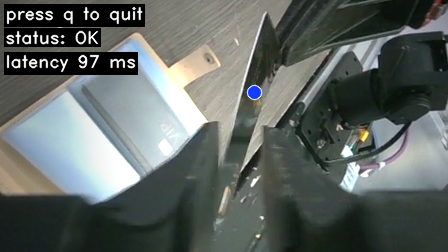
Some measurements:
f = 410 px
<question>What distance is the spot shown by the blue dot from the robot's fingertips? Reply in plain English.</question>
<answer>About 1.7 centimeters.</answer>
